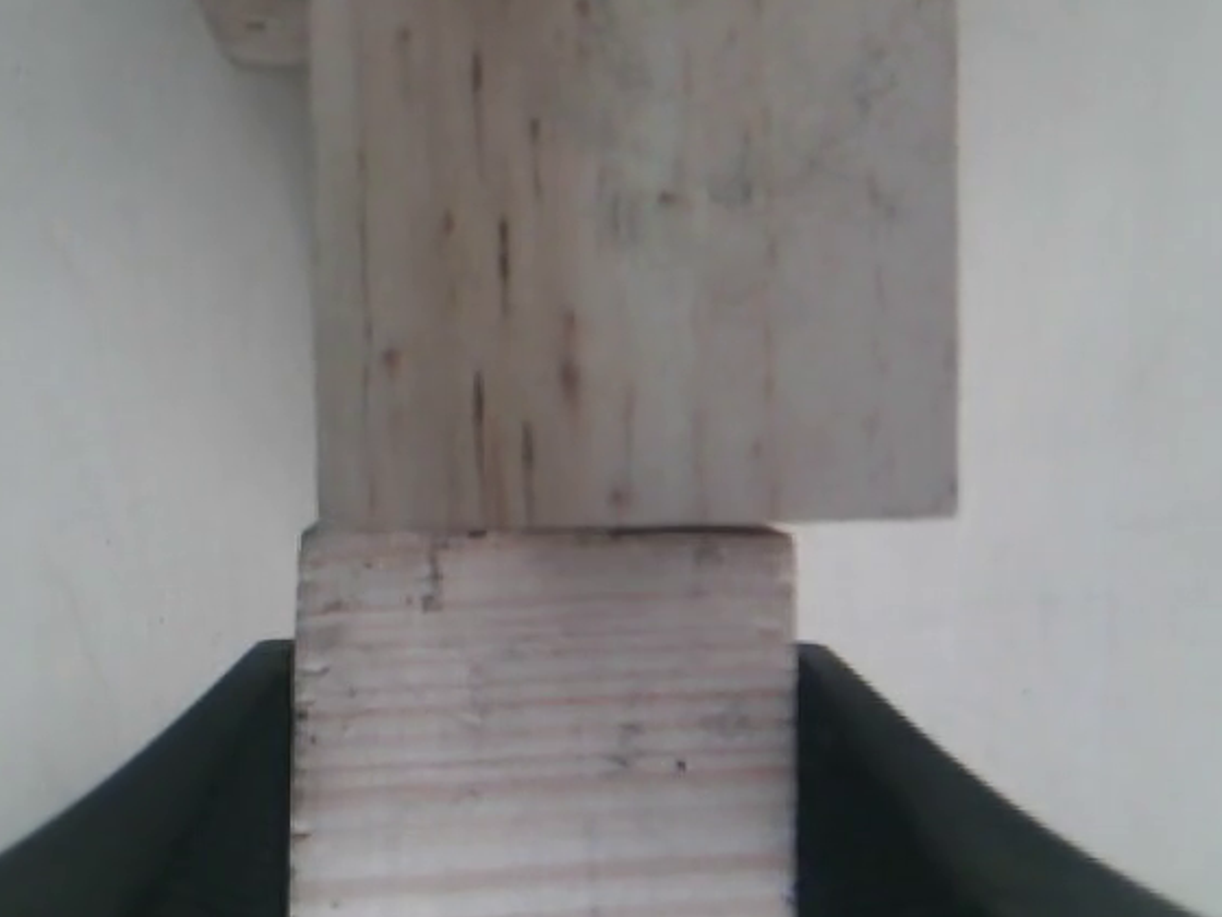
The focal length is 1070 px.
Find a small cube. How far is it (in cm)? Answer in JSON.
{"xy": [542, 837], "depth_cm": 9.0}
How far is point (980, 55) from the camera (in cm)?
15.6
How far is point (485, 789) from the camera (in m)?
0.085
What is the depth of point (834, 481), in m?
0.086
